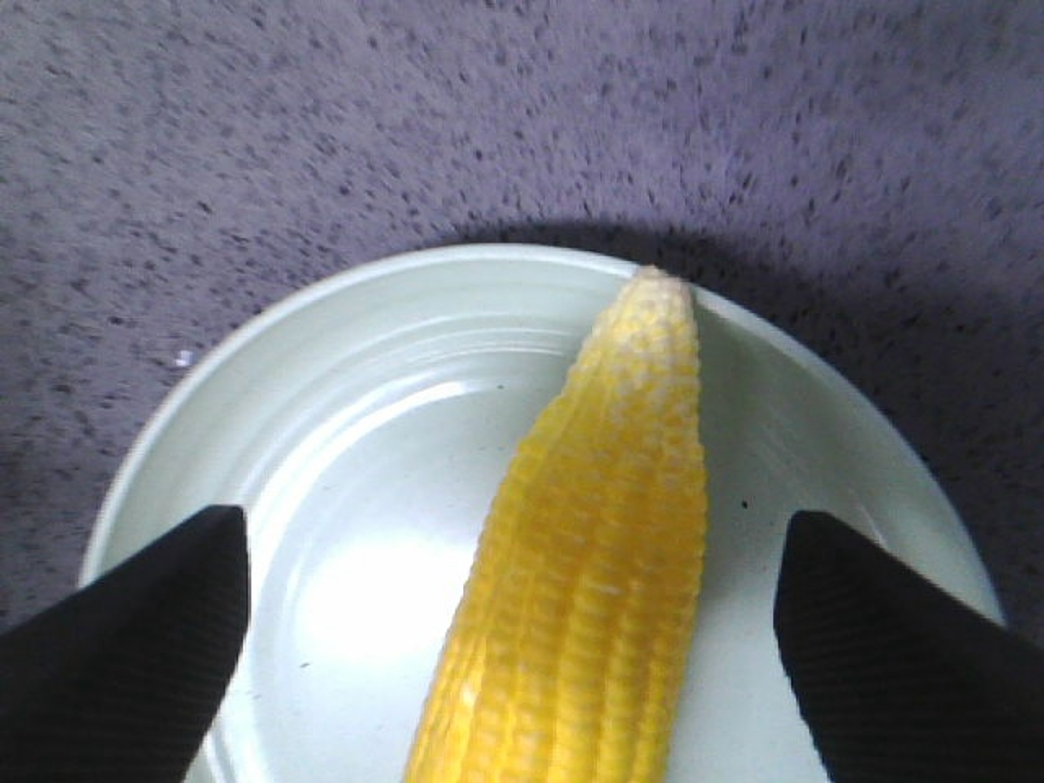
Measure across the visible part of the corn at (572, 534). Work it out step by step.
True size: about 3.9 cm
Edge pixels: (489, 515), (700, 565)
Apparent size = sqrt((700 - 489)^2 + (565 - 515)^2) = 217 px
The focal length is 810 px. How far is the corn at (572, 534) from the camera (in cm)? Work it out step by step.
Distance from the camera = focal length * true size / apparent size = 810 * 3.9 / 217 = 14.6 cm
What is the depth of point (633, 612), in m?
0.136
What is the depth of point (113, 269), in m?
0.214
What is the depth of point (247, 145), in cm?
20.5
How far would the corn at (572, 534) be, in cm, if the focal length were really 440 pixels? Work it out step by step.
Distance from the camera = focal length * true size / apparent size = 440 * 3.9 / 217 = 7.9 cm
